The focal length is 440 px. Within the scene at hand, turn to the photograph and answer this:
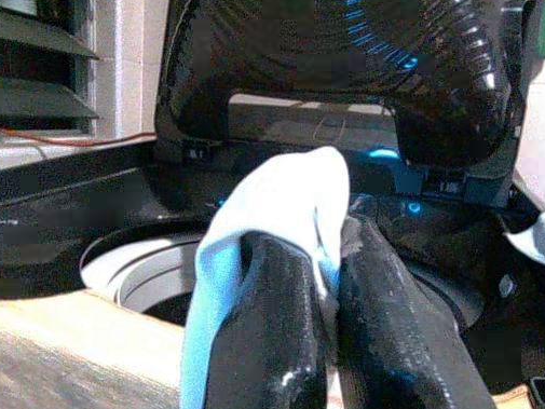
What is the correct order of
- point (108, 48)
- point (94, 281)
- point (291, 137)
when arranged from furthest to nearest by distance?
point (108, 48)
point (291, 137)
point (94, 281)

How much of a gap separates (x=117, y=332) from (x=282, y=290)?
0.245 meters

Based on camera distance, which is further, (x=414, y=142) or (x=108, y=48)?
(x=108, y=48)

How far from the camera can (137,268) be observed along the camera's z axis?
0.566 m

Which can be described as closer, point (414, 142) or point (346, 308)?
point (346, 308)

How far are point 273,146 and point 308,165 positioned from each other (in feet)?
1.878

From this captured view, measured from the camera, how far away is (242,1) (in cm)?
57.6

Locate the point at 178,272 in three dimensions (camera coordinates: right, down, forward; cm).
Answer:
(-13.3, 9.7, 62.3)

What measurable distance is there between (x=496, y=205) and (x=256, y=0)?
0.401 m

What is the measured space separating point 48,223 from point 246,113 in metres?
0.335

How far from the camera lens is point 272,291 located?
0.216 ft

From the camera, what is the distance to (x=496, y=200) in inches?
20.79

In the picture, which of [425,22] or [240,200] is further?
[425,22]

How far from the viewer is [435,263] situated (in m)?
0.521

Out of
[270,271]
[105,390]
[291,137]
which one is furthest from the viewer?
[291,137]

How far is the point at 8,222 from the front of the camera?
440 mm

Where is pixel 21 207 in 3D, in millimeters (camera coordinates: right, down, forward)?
(-269, 3, 471)

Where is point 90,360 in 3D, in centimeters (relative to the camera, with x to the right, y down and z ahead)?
(-10.1, 8.7, 24.4)

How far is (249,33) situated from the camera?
22.75 inches

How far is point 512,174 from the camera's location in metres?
0.514

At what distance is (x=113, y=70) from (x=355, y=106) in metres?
0.759

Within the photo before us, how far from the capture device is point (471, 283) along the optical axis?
1.625ft

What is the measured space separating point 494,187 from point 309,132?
274 millimetres
